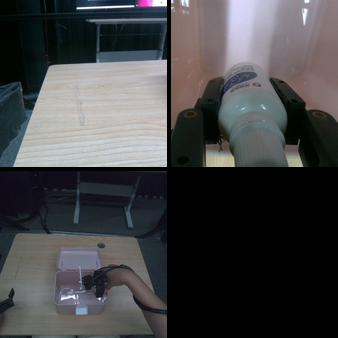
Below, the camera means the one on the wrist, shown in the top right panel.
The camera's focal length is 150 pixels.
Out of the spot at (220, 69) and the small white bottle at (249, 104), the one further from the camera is the spot at (220, 69).
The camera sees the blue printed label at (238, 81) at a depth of 0.084 m.
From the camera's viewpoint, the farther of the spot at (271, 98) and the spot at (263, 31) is the spot at (263, 31).
